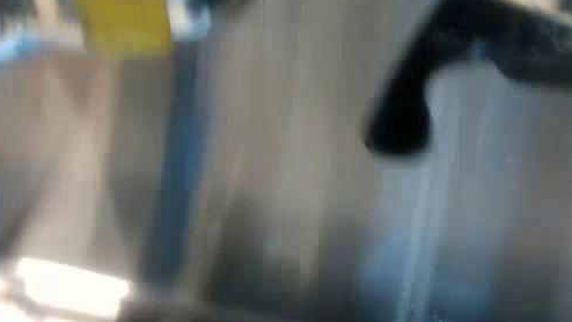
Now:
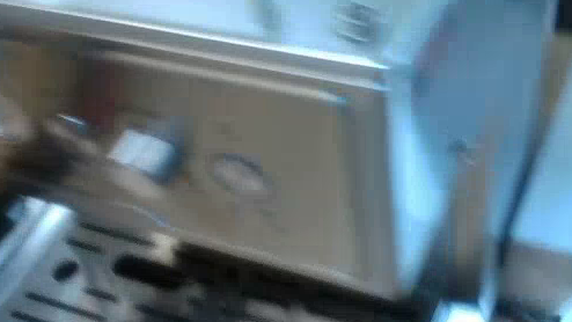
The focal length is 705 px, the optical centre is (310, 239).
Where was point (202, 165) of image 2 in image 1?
out of view
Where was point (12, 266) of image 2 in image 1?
out of view
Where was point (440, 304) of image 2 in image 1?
out of view
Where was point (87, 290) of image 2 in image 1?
out of view
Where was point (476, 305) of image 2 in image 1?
out of view
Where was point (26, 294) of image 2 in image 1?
out of view
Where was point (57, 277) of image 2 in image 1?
out of view
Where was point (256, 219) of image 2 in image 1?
out of view
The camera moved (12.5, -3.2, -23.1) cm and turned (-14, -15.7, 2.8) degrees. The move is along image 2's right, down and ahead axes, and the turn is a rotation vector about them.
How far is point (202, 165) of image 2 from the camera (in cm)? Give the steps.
Match in image 1: out of view, so can't triangulate
Estimated depth ~ 21.9 cm
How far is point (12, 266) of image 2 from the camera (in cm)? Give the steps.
Match in image 1: out of view, so can't triangulate
Estimated depth ~ 50.0 cm
